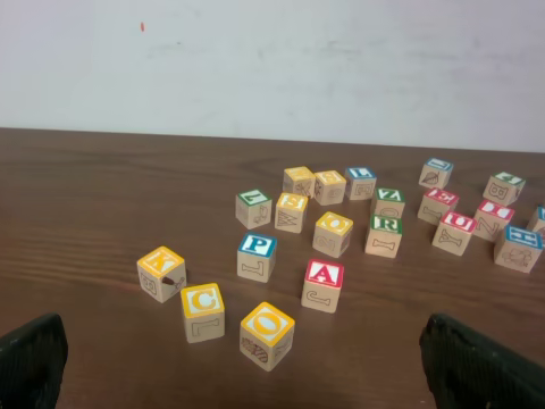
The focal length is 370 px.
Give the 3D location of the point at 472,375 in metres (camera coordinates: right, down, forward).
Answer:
(0.039, 0.034, 0.076)

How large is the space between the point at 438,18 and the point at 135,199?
0.477 m

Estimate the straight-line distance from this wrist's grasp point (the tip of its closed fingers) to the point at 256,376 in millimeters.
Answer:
189

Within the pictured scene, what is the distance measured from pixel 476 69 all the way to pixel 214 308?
525 millimetres

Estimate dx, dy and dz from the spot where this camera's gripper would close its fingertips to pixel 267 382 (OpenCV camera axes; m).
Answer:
(0.005, 0.091, 0.164)

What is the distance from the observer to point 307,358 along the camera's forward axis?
0.278 meters

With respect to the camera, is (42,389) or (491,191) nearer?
(42,389)

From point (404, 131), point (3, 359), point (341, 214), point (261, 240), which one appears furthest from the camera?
point (404, 131)

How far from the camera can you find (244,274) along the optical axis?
0.341 meters

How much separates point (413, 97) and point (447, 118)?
0.069 m

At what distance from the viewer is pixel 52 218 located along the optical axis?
1.310 ft

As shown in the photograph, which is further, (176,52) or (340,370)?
(176,52)

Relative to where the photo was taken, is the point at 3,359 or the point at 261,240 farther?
the point at 261,240

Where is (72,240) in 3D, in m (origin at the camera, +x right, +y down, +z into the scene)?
(-0.210, 0.038, 0.369)

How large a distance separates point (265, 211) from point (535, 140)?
19.29 inches

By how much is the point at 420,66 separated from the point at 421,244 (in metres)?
0.297

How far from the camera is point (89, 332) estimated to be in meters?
0.279

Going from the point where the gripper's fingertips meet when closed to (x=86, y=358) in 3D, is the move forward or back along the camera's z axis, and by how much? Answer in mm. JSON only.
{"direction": "forward", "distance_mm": 165}

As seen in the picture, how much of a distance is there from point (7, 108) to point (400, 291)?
26.55 inches

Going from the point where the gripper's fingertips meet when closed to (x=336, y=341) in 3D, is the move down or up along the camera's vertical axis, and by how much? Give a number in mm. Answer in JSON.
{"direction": "down", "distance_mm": 73}

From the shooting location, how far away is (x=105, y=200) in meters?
0.438

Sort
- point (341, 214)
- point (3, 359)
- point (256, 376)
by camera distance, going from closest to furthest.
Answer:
point (3, 359) < point (256, 376) < point (341, 214)

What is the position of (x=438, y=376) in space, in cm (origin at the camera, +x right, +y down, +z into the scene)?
(3.9, 4.0, 8.9)

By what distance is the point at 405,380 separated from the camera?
0.270 m

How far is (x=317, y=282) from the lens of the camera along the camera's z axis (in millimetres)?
304

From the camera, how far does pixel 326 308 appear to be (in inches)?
12.39

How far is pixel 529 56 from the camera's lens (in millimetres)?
552
